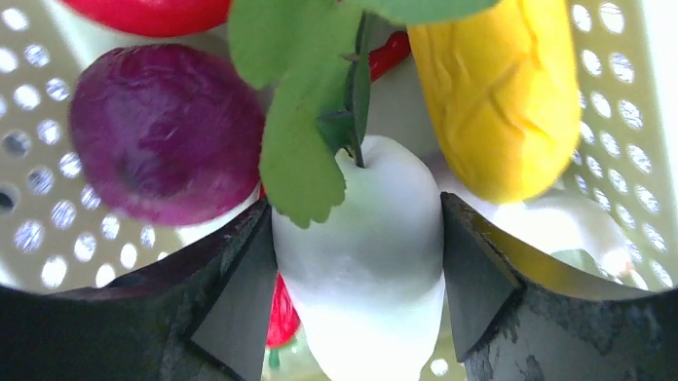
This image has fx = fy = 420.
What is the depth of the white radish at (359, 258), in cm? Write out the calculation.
Real size ≈ 4.9 cm
Edge pixels: (277, 261), (442, 257)
Size in the image = √((442 - 277)² + (261 - 257)²) = 165 px
Depth = focal length × real size / size in the image = 420 × 4.9 / 165 = 12.5 cm
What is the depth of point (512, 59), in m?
0.115
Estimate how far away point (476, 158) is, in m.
0.129
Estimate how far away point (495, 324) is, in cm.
8.3
